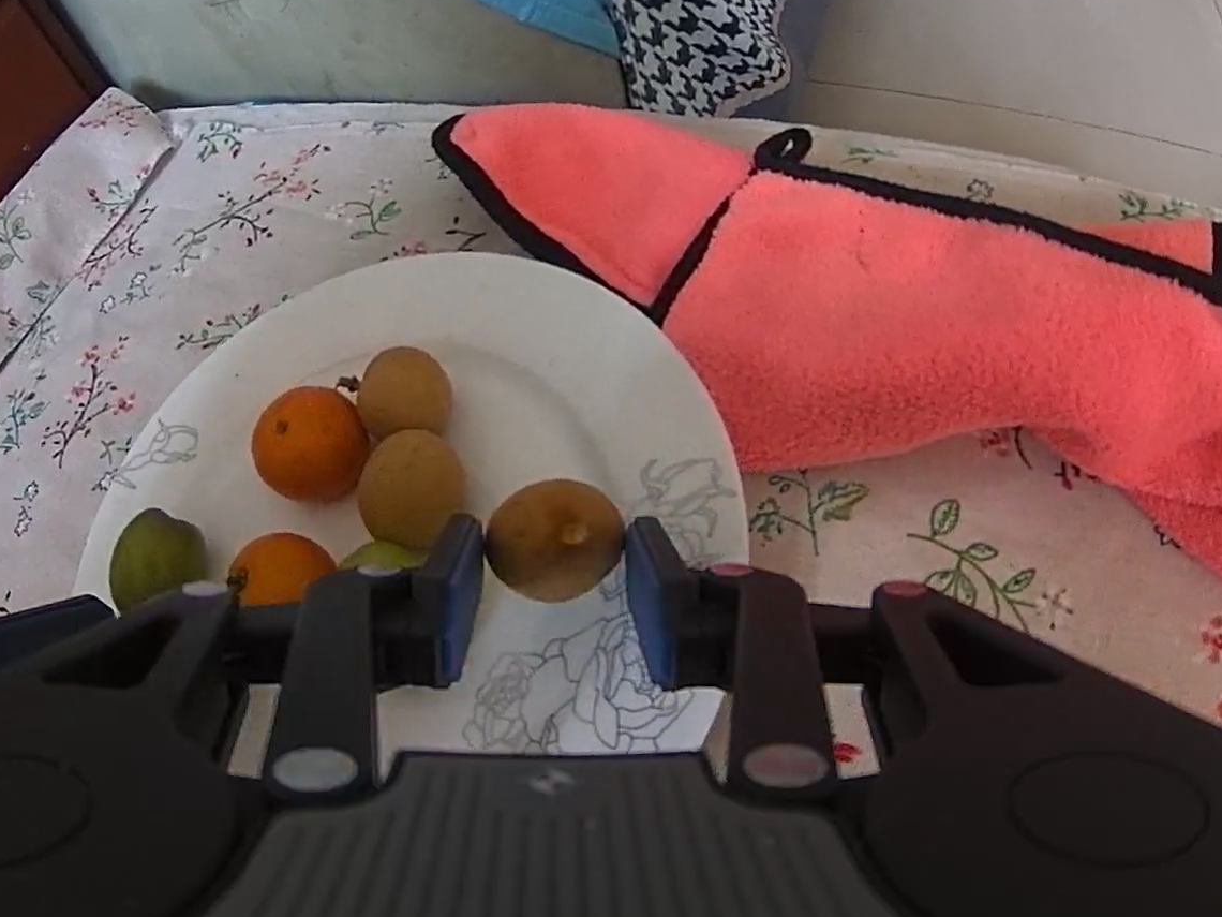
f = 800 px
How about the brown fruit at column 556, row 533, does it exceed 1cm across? yes
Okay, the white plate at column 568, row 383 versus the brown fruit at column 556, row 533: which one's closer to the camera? brown fruit
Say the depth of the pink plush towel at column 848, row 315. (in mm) 179
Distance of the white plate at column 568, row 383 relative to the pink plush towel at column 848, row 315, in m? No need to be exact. 0.08
